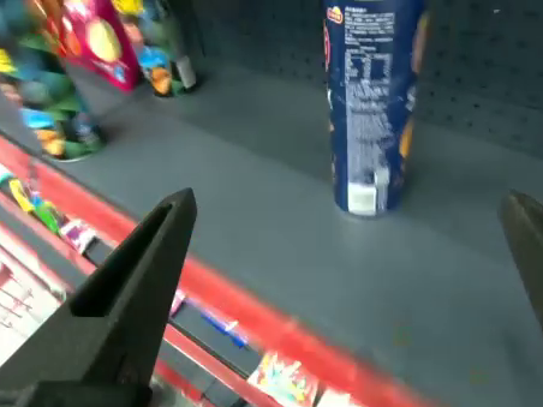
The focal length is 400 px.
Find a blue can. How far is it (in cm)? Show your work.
Pixel: (375, 102)
Edges: (329, 108), (415, 108)
Apparent span = 415 − 329 = 86 px
Actual span ≈ 5.9 cm
Distance = focal length × actual span ÷ apparent span = 400 × 5.9 ÷ 86 = 27.4 cm
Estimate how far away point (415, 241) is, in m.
0.355
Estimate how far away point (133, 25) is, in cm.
46.0
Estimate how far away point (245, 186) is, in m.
0.412
